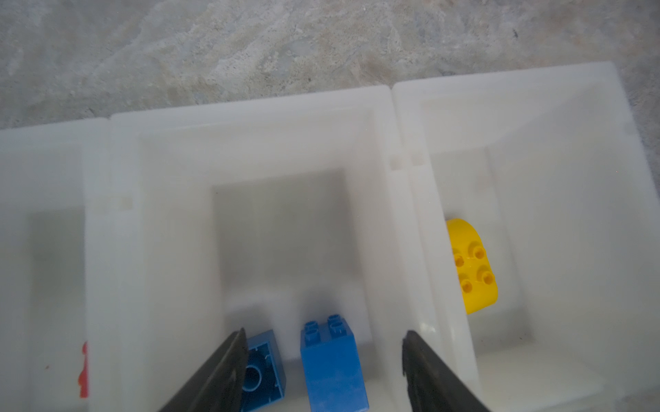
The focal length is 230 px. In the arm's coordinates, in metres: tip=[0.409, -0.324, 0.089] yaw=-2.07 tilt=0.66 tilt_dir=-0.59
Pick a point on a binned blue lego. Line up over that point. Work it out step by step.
Binned blue lego: at (328, 348)
Where the gripper would land: (315, 308)
Gap right in the picture ~ 0.006 m
Gap up in the picture ~ -0.015 m
Picture right, in the arm's axes = (cos(yaw), sin(yaw)) = (cos(-2.07), sin(-2.07)) = (-0.479, -0.878)
Picture up, in the arm's axes = (-sin(yaw), cos(yaw)) = (0.878, -0.479)
Move = gap right * picture right + gap up * picture up = 0.006 * (-0.479, -0.878) + (-0.015) * (0.878, -0.479) = (-0.016, 0.002) m
New position = tip + move = (0.409, -0.324) + (-0.016, 0.002) = (0.393, -0.322) m
Distance to move = sqrt((-0.016)**2 + 0.002**2) = 0.016 m
Lined up already (within 0.02 m)? 0.016 < 0.02, so yes
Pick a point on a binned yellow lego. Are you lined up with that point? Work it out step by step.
Binned yellow lego: at (471, 258)
Where the gripper would land: (315, 308)
Gap right in the picture ~ 0.105 m
Gap up in the picture ~ 0.031 m
Picture right, in the arm's axes = (cos(yaw), sin(yaw)) = (cos(-2.07), sin(-2.07)) = (-0.479, -0.878)
Picture up, in the arm's axes = (-sin(yaw), cos(yaw)) = (0.878, -0.479)
Move = gap right * picture right + gap up * picture up = 0.105 * (-0.479, -0.878) + 0.031 * (0.878, -0.479) = (-0.023, -0.107) m
New position = tip + move = (0.409, -0.324) + (-0.023, -0.107) = (0.386, -0.431) m
Distance to move = sqrt((-0.023)**2 + (-0.107)**2) = 0.109 m
Lined up (within 0.02 m)? 0.109 >= 0.02, so no
